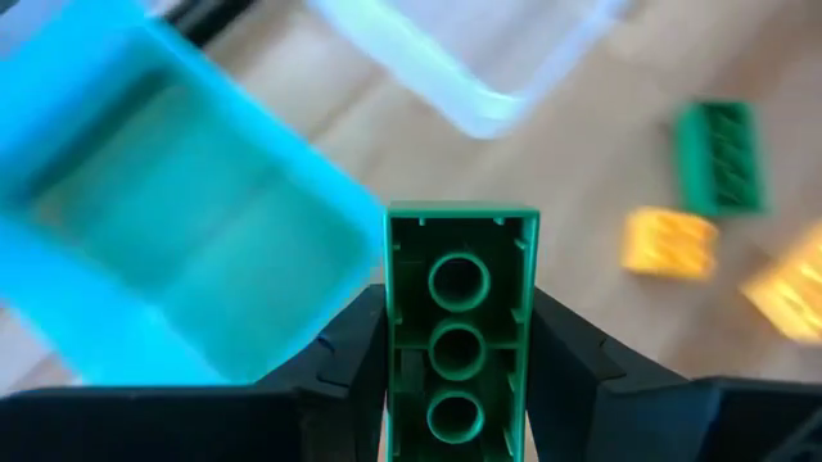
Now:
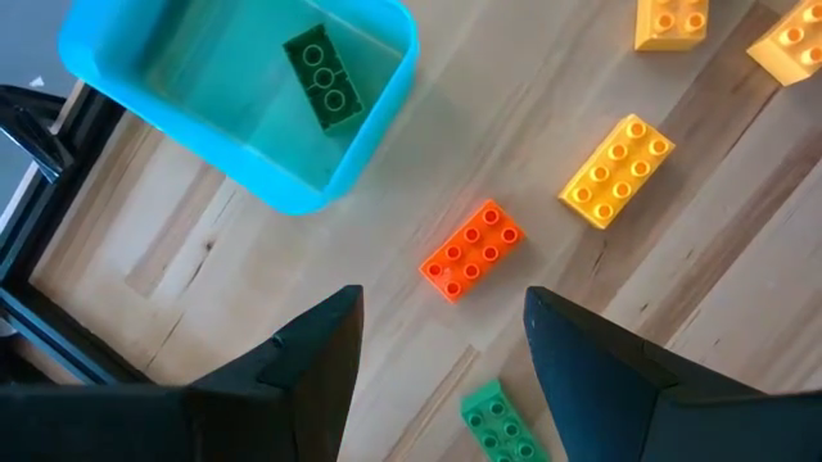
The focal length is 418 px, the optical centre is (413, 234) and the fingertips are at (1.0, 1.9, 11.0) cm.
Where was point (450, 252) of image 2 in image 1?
out of view
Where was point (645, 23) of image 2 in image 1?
[639, 249]
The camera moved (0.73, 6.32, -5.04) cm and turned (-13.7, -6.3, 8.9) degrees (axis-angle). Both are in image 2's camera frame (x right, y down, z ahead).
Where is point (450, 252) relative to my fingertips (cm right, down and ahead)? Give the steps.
In image 1: out of view, so can't triangulate
Depth by eye ≈ 26.3 cm
Right of the camera = (x − centre x) × depth ÷ focal length = (450 − 413) × 26.3 ÷ 418 = 2.3 cm
Down from the camera = (y − centre y) × depth ÷ focal length = (252 − 234) × 26.3 ÷ 418 = 1.1 cm
From the fingertips = (right, down, depth) − fingertips = (2.3, 1.1, 26.3) − (1.0, 1.9, 11.0) = (1.3, -0.8, 15.3) cm
Between the fingers? no
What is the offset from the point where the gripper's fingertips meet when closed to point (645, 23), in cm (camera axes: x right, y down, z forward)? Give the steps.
In image 1: (639, 249)
Lens distortion: small
Corrected for the turn = (639, 249) rotated by (13.7, 6.3, -8.9) degrees = (702, 102)
Parallax in y = 102 − 23 = 79 px
Pixels from centre = 102 − 234 = -132 px
Depth = (focal length × move down − pixels from centre × move ahead) ÷ parallax = (418 × 6.32 − (-132) × (-5.04)) ÷ 79 = (2641.76 − 665.28) ÷ 79 = 1976.48 ÷ 79 = 25.0 cm
Right of the camera ≈ 14.0 cm
Down from the camera ≈ -12.8 cm
From the fingertips = (right, down, depth) − fingertips = (14.0, -12.8, 25.0) − (1.0, 1.9, 11.0) = (13.0, -14.7, 14.0) cm
Between the fingers? no
